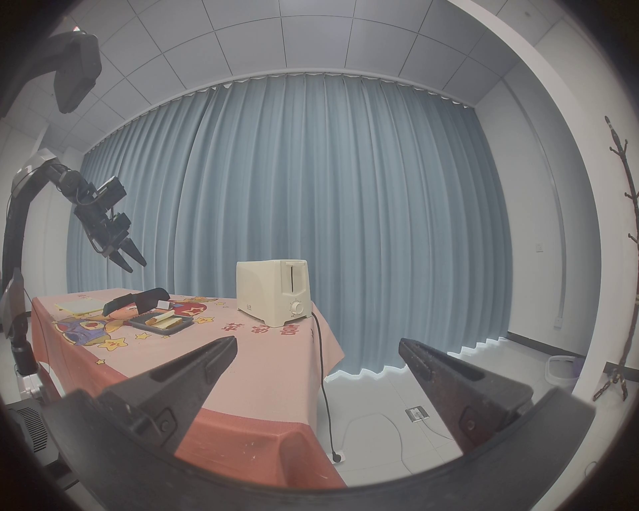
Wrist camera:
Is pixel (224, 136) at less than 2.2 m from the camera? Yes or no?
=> Yes.
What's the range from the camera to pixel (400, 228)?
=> 1.24 m.
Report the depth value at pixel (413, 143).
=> 1.27 m.
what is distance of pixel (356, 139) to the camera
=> 1.27 m.
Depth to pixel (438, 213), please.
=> 1.24 m.
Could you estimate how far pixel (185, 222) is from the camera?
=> 1.18 m.
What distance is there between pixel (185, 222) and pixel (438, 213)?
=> 2.08 m.
